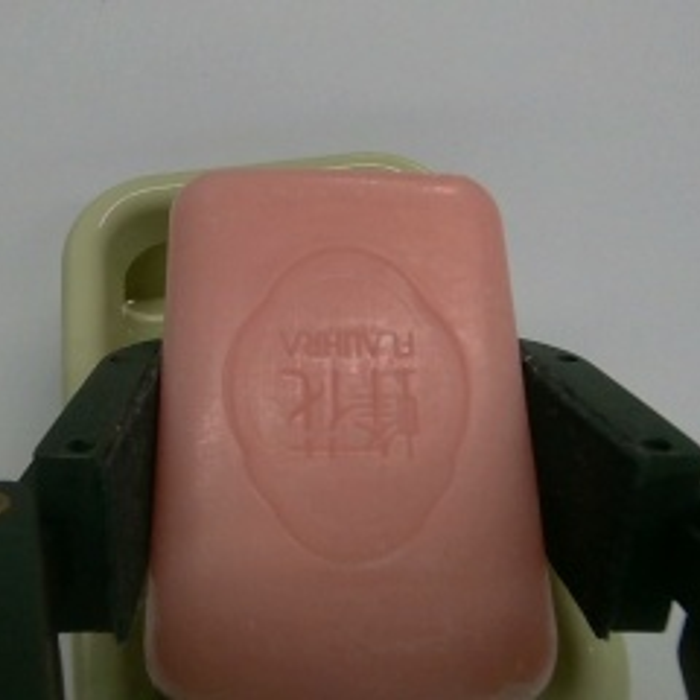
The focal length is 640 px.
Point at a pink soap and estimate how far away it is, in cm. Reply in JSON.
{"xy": [351, 438], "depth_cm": 8.0}
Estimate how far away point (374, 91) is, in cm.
19.3
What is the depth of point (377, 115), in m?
0.189
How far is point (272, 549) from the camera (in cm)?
7.6
